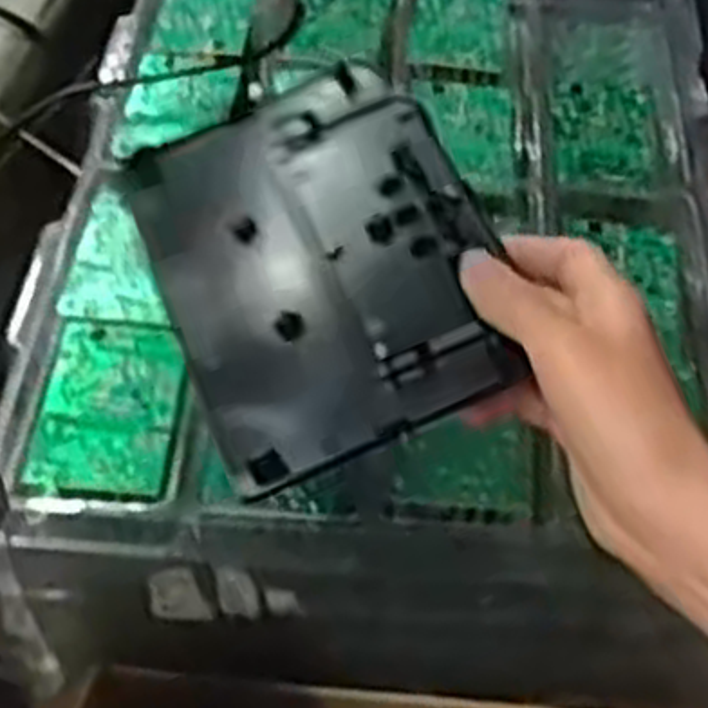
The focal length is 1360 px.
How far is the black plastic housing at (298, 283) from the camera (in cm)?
57.4
